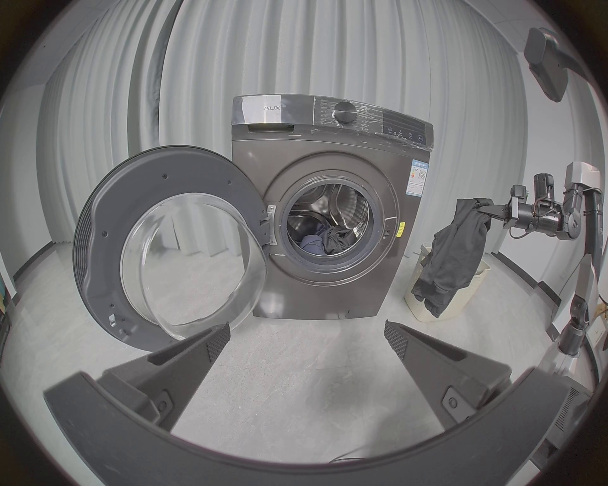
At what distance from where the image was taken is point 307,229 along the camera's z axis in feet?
2.850

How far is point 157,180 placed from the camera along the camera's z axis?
200 millimetres

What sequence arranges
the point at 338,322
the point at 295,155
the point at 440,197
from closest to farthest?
the point at 295,155, the point at 338,322, the point at 440,197

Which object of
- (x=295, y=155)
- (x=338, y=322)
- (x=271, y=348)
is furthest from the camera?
(x=338, y=322)

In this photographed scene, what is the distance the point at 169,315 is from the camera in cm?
64.6

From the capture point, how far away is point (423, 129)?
367mm

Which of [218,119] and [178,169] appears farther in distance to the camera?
[218,119]

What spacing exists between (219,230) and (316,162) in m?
0.956

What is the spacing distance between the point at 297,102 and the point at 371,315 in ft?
2.929

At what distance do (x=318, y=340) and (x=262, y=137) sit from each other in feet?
2.541

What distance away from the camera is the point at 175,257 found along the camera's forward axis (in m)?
1.078

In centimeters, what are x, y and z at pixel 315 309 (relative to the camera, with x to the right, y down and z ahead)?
(5.4, 29.8, 69.4)

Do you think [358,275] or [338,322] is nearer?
[358,275]

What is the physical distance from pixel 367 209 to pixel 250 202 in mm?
374

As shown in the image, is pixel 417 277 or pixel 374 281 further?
pixel 417 277

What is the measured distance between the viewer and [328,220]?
2.665 feet

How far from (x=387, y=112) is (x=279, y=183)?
0.374m

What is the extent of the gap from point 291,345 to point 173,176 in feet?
2.284

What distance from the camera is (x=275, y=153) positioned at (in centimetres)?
41.1

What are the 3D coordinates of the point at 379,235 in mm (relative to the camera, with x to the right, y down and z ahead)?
(262, -24, 538)

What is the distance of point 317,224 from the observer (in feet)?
2.816

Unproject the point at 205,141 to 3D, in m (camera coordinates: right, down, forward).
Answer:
(-0.599, -0.617, 0.815)

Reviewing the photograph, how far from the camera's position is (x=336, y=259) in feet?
2.077
